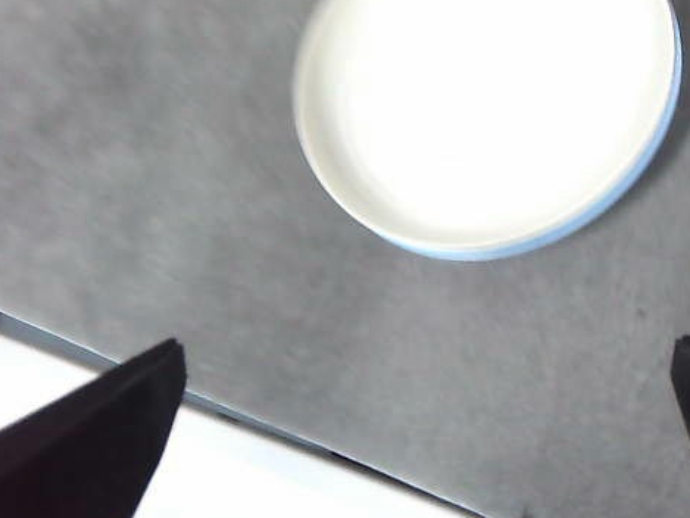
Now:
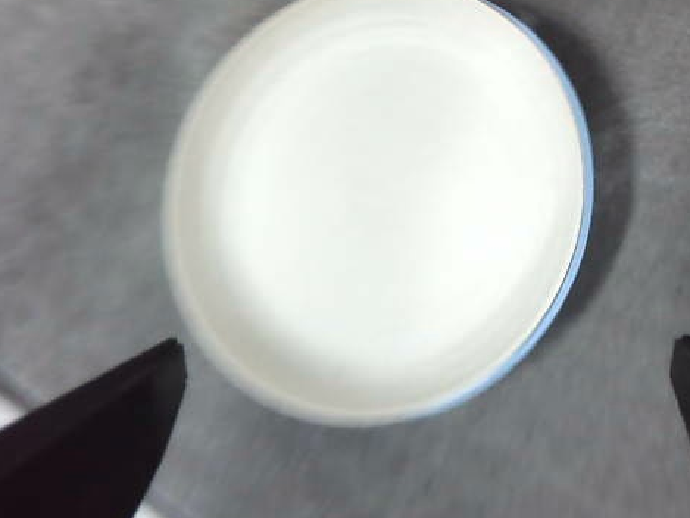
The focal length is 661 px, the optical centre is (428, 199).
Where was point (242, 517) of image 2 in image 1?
[191, 354]
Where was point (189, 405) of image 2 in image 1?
[146, 280]
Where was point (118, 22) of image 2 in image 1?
[91, 6]
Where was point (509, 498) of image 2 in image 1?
[404, 281]
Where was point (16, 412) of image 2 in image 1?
out of view
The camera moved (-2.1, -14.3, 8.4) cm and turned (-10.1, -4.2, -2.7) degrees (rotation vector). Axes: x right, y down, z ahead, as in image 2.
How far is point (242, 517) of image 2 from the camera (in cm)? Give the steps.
In image 1: (191, 354)
Lens distortion: small
With the camera's turn undone = (191, 354) rotated by (10.1, 4.2, 2.7) degrees = (245, 223)
Disparity in y = 223 - 517 = -294 px
Pixels from centre = 223 - 199 = 24 px
Depth = (focal length × move down - pixels from centre × move ahead) / disparity = (661 × (-14.3) - 24 × 8.4) / (-294) = (-9452.3 - 201.6) / (-294) = -9653.9 / (-294) = 32.8 cm
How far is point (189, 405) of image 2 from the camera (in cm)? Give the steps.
In image 1: (146, 280)
Lens distortion: small
With the camera's turn undone = (146, 280) rotated by (10.1, 4.2, 2.7) degrees = (202, 151)
Disparity in y = 151 - 405 = -254 px
Pixels from centre = 151 - 199 = -48 px
Depth = (focal length × move down - pixels from centre × move ahead) / disparity = (661 × (-14.3) - (-48) × 8.4) / (-254) = (-9452.3 - (-403.2)) / (-254) = -9049.1 / (-254) = 35.6 cm
